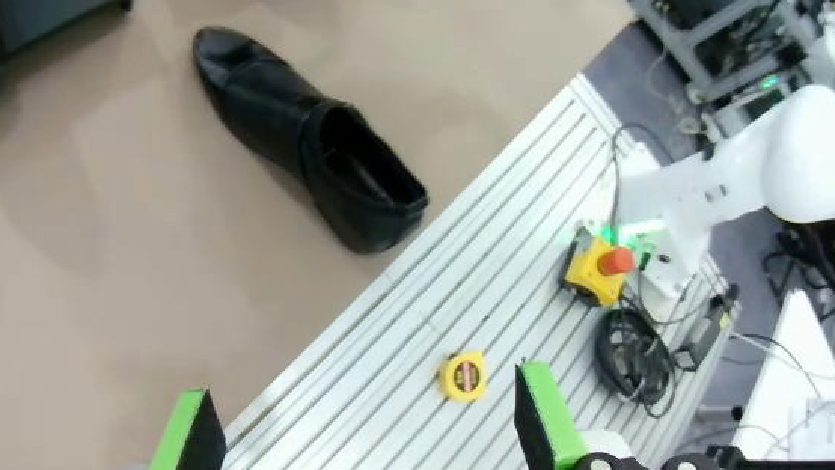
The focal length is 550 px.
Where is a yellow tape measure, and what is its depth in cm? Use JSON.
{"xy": [463, 378], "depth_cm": 66.1}
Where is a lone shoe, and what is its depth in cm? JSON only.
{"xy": [314, 142], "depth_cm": 42.8}
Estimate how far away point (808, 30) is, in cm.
156.9
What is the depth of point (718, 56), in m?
2.12
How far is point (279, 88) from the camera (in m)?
0.46
